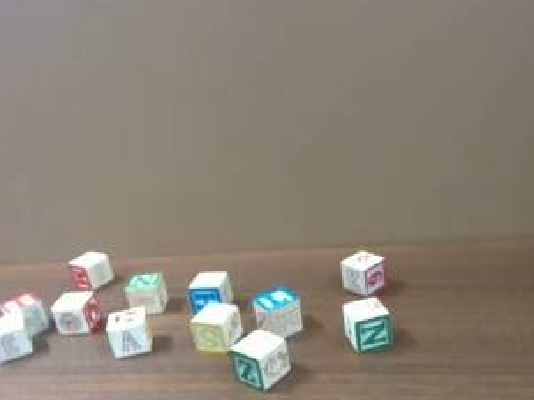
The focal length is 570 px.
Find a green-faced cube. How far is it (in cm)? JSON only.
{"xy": [147, 293], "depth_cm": 53.9}
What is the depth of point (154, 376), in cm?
45.3
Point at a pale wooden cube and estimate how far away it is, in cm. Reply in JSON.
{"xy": [217, 328], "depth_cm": 46.3}
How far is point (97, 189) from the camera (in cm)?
65.9
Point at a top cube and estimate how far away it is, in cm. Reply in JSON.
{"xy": [89, 266], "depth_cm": 60.2}
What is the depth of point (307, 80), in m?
0.57
